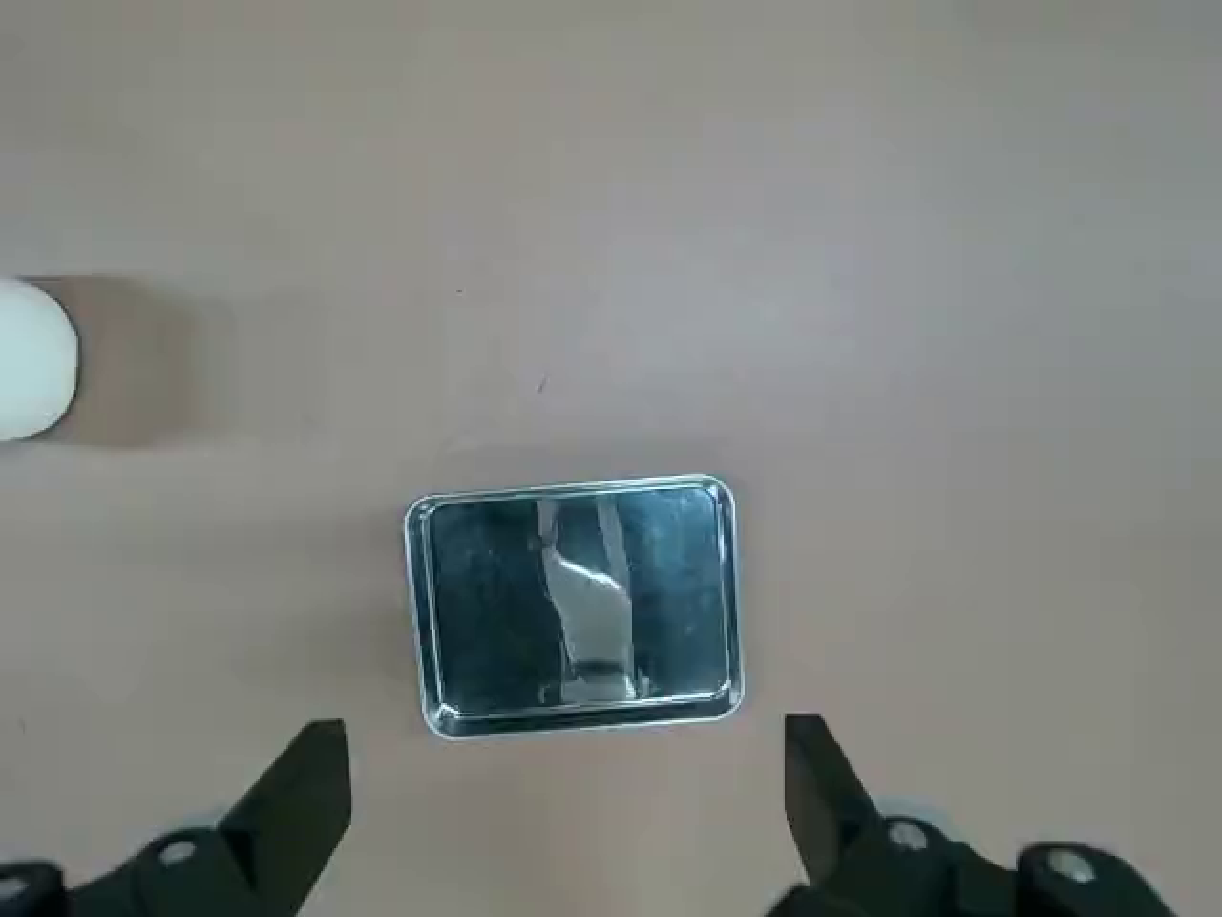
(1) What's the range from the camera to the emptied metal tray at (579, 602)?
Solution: Maybe 0.607m.
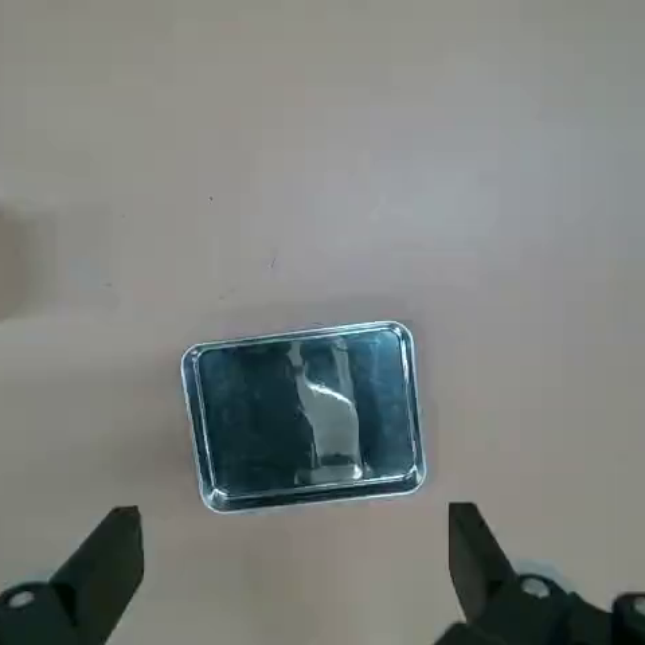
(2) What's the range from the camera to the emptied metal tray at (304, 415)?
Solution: Maybe 0.607m.
